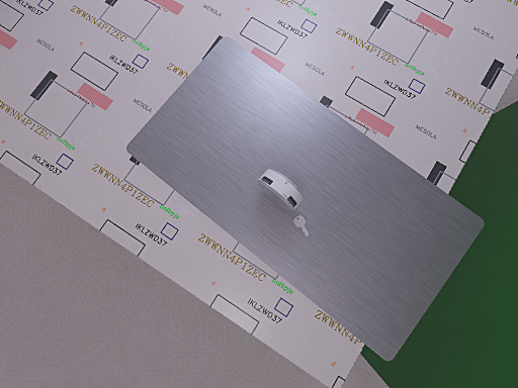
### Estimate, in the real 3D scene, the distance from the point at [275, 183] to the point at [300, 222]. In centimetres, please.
11cm

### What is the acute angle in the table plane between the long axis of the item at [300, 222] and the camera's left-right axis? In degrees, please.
62°

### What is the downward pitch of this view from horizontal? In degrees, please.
81°

